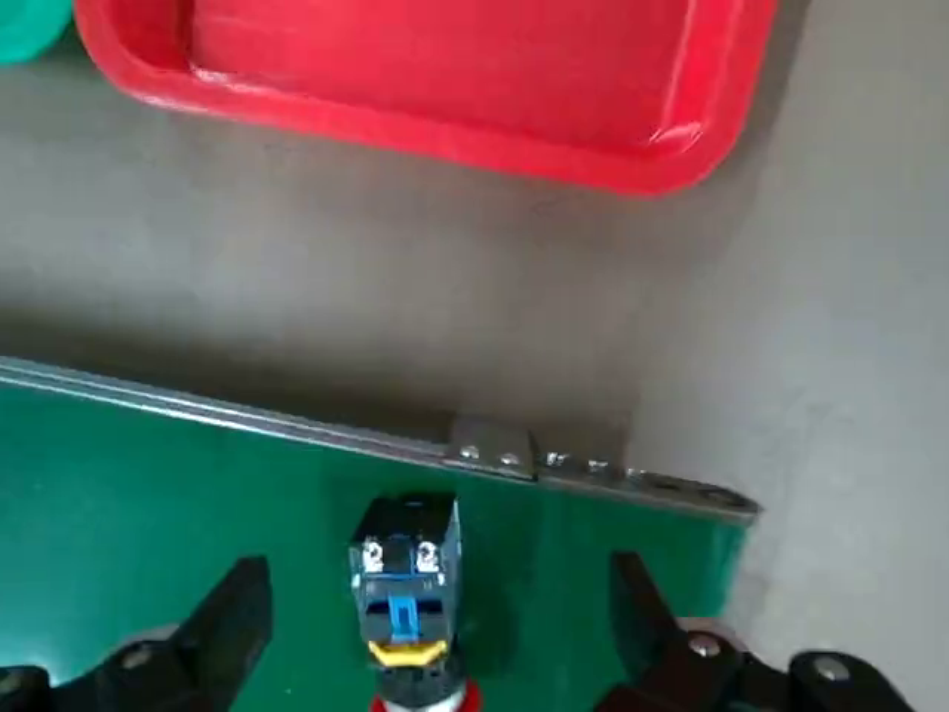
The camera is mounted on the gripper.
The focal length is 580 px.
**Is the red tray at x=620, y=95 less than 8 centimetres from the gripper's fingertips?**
No

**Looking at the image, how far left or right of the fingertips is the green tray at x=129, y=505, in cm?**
12.3 left

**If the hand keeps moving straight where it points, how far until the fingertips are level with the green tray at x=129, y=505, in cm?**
5.9

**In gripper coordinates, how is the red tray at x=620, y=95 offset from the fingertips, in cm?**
6.9 right; 15.5 up; 10.6 forward

